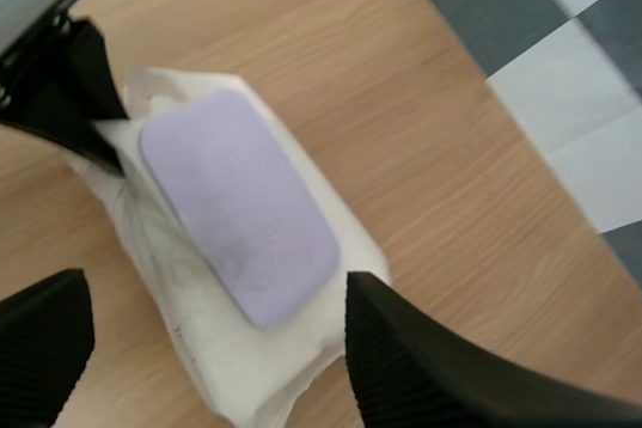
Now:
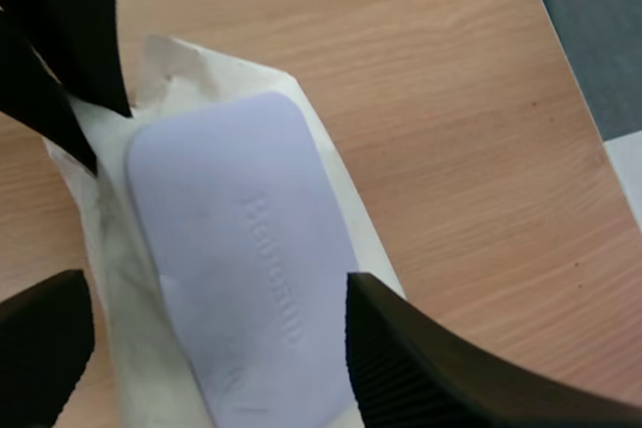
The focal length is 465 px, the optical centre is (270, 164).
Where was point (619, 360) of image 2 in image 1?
[532, 239]
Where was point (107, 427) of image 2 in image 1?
[157, 372]
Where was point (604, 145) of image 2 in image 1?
[487, 81]
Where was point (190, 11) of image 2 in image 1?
[142, 54]
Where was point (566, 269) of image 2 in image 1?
[477, 181]
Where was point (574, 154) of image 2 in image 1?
[465, 93]
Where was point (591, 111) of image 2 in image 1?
[471, 57]
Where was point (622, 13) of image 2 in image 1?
out of view
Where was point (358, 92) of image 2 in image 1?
[286, 85]
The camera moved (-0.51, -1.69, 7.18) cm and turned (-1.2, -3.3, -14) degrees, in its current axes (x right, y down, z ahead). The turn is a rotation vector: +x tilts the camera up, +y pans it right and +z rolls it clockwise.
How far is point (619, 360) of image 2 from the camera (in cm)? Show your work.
In image 1: (532, 239)
Lens distortion: small
Corrected for the turn = (532, 239) rotated by (1.2, 3.3, 14) degrees = (541, 298)
Parallax in x = 541 - 619 = -78 px
Pixels from centre = 541 - 270 = 271 px
Depth = (focal length * move right - pixels from centre * move ahead) / parallax = (465 * (-0.51) - 271 * 7.18) / (-78) = (-237.15 - 1945.78) / (-78) = -2182.93 / (-78) = 28.0 cm
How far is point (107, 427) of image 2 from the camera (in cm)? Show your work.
In image 1: (157, 372)
Lens distortion: small
Corrected for the turn = (157, 372) rotated by (1.2, 3.3, 14) degrees = (141, 328)
Parallax in y = 328 - 427 = -99 px
Pixels from centre = 328 - 164 = 164 px
Depth = (focal length * move down - pixels from centre * move ahead) / parallax = (465 * (-1.69) - 164 * 7.18) / (-99) = (-785.85 - 1177.52) / (-99) = -1963.37 / (-99) = 19.8 cm
